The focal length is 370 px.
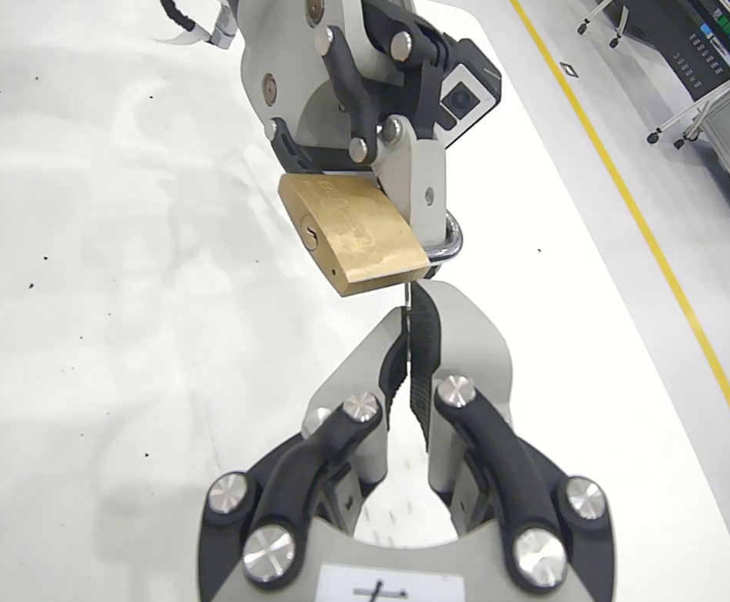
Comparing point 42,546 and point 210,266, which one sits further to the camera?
point 210,266

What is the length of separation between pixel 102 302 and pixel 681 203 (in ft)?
8.964

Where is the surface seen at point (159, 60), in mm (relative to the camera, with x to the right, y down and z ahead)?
(-195, -230, 350)

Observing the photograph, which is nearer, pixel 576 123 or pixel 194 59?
pixel 194 59

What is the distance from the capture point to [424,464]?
0.875ft

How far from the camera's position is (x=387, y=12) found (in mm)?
122

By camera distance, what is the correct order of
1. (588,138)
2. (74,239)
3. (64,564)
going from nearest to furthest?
(64,564) < (74,239) < (588,138)

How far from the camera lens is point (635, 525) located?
0.971ft

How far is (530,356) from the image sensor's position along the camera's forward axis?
1.092ft

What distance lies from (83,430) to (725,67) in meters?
3.155

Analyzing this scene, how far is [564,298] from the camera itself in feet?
1.223

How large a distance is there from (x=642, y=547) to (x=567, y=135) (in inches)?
83.44

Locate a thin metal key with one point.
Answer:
(406,297)

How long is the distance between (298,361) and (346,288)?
16.4 cm

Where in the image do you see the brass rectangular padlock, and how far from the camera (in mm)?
(355, 233), 130 mm

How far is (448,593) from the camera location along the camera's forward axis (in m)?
0.056

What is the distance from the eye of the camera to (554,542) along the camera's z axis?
5.8 cm

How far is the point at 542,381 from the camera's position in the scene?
12.83 inches

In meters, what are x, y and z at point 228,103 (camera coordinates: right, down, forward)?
(-0.127, -0.188, 0.352)
